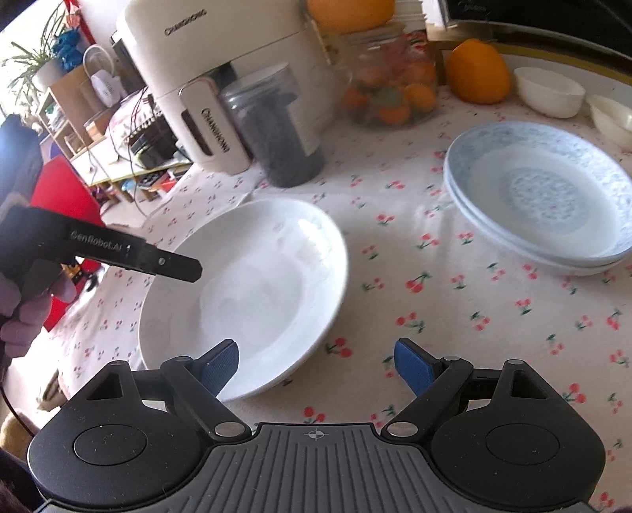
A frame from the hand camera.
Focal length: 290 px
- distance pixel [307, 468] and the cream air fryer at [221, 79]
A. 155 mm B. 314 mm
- B. 314 mm
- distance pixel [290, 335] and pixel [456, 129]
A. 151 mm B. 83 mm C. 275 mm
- C. 275 mm
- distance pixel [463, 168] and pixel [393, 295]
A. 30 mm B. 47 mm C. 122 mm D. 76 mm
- C. 122 mm
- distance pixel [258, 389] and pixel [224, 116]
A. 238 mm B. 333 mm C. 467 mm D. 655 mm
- A. 238 mm
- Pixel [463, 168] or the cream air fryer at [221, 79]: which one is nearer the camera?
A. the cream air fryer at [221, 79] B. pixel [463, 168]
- B. pixel [463, 168]
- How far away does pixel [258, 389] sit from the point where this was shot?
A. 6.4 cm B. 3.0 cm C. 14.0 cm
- C. 14.0 cm
